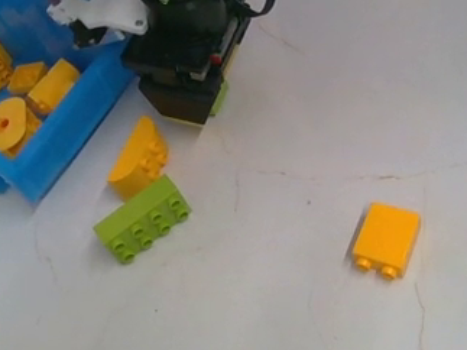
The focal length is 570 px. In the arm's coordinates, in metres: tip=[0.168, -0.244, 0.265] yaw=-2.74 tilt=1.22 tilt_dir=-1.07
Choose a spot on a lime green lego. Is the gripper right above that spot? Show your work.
Lime green lego: at (156, 207)
Where the gripper would land: below the picture
Offset right in the picture ≈ -0.124 m
Offset up in the picture ≈ 0.185 m
Picture right, in the arm's axes = (cos(yaw), sin(yaw)) = (cos(-2.74), sin(-2.74)) = (-0.920, -0.391)
Picture up, in the arm's axes = (-sin(yaw), cos(yaw)) = (0.391, -0.920)
Move = offset right × picture right + offset up × picture up = -0.124 × (-0.920, -0.391) + 0.185 × (0.391, -0.920) = (0.186, -0.122) m
Goal = tip + move = (0.168, -0.244) + (0.186, -0.122) = (0.354, -0.366) m
Distance to move = √(0.186² + (-0.122)²) = 0.222 m
Lined up (within 0.02 m)? 0.222 ≥ 0.02, so no
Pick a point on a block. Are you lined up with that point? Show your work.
Block: at (143, 156)
Where the gripper would land: below the picture
Offset right in the picture ≈ -0.138 m
Offset up in the picture ≈ 0.232 m
Picture right, in the arm's axes = (cos(yaw), sin(yaw)) = (cos(-2.74), sin(-2.74)) = (-0.920, -0.391)
Picture up, in the arm's axes = (-sin(yaw), cos(yaw)) = (0.391, -0.920)
Move = offset right × picture right + offset up × picture up = -0.138 × (-0.920, -0.391) + 0.232 × (0.391, -0.920) = (0.218, -0.159) m
Goal = tip + move = (0.168, -0.244) + (0.218, -0.159) = (0.386, -0.403) m
Distance to move = √(0.218² + (-0.159)²) = 0.270 m
Lined up (within 0.02 m)? 0.270 ≥ 0.02, so no
